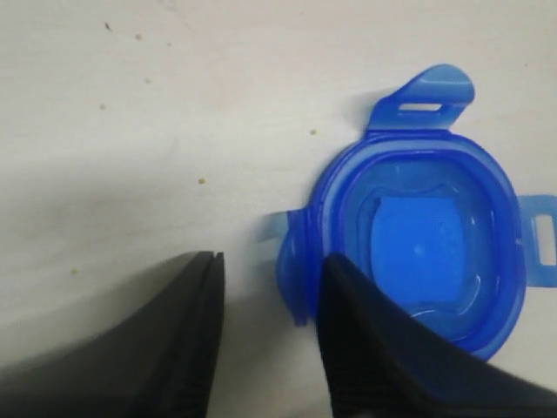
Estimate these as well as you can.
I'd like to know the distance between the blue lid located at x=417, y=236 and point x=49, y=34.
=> 12.8 cm.
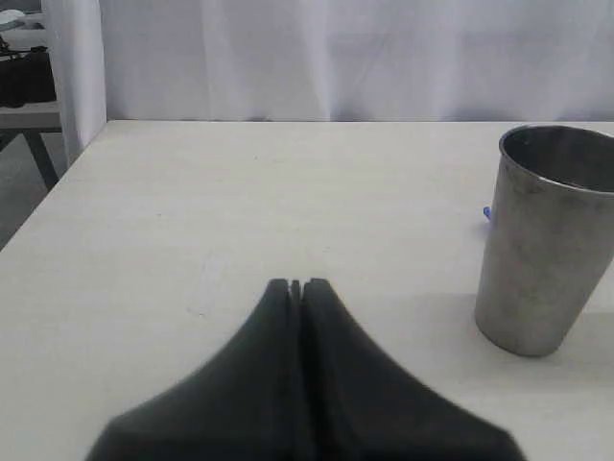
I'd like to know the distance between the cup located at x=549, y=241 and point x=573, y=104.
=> 49.8 cm.
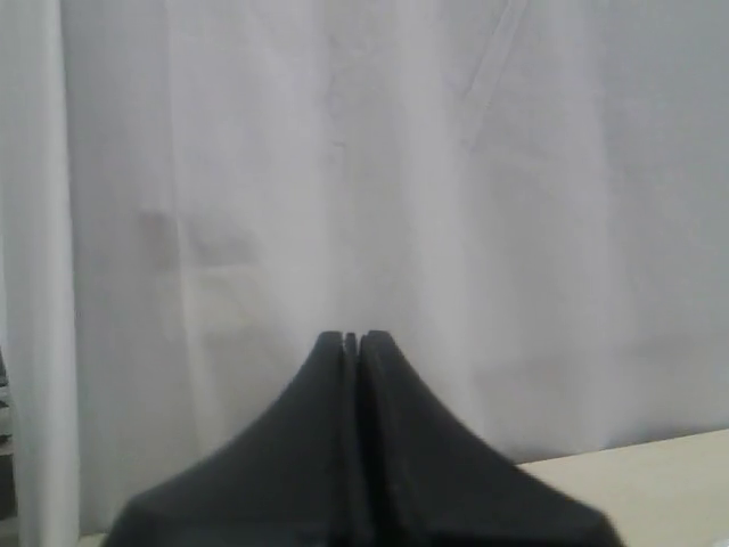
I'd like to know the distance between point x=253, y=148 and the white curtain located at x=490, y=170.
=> 28.2 cm.
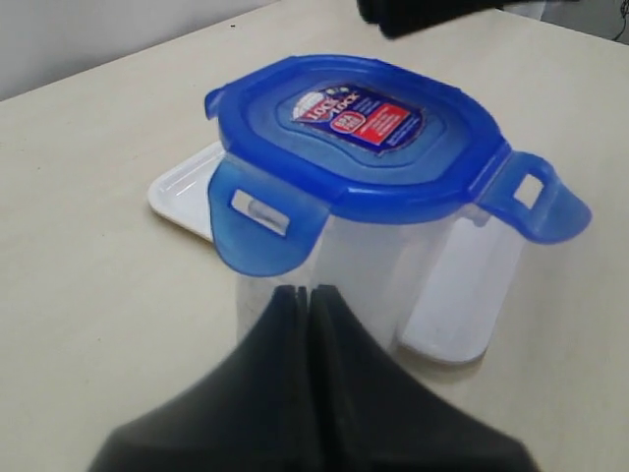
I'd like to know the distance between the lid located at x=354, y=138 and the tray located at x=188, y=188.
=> 26.5 cm.
